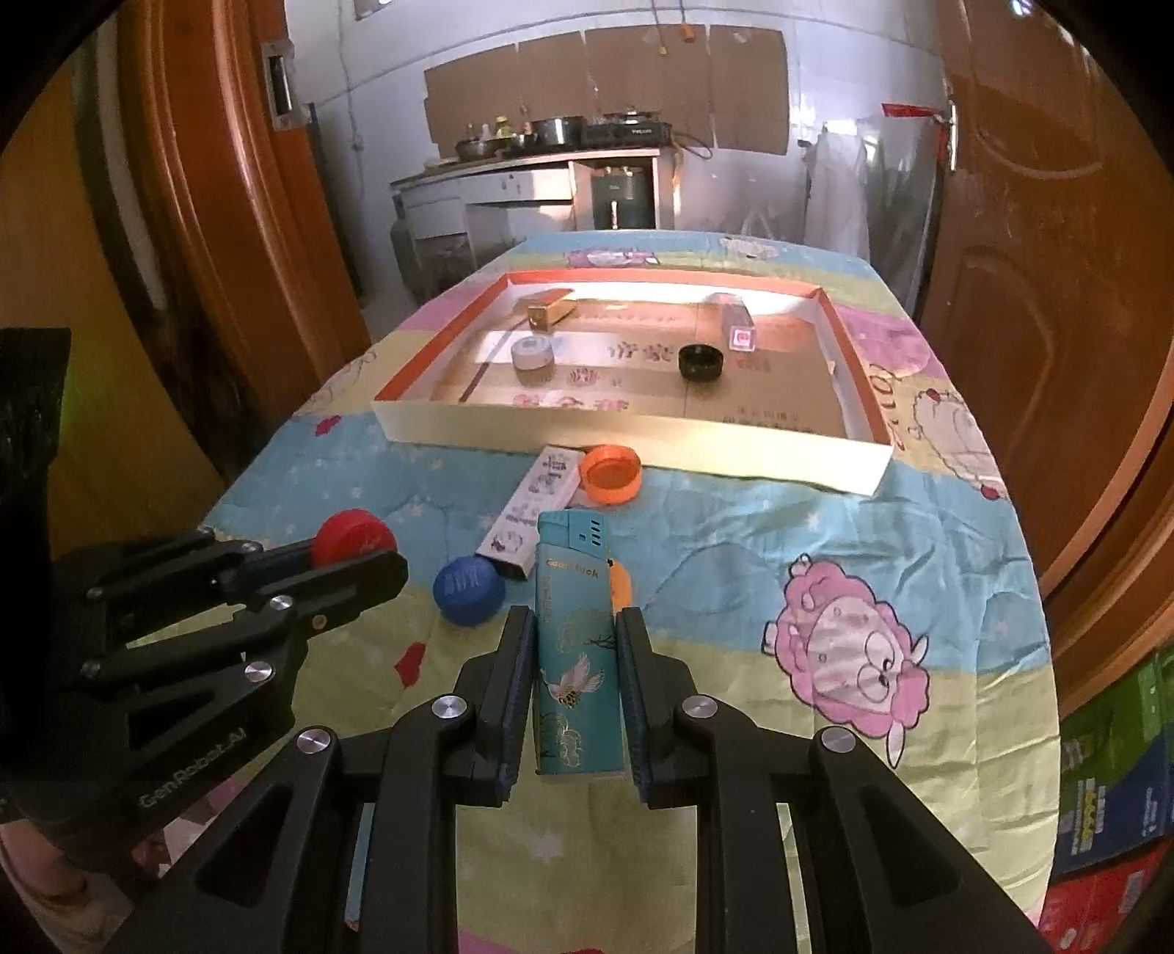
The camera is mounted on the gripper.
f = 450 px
Would a ruler show the orange plastic lid @ [609, 472] as wider than 6.1 centimetres? True or false?
false

Work out how far the blue lighter is from the camera's viewpoint. No need to be exact. Don't use digits.
eleven centimetres

Which lies at the greater depth: the orange plastic lid @ [609, 472] or the blue disc?
the orange plastic lid

What's the spatial distance between the blue lighter @ [577, 693] and the blue disc @ [467, 591]? No need to be exact. Don't use digits.
nine centimetres

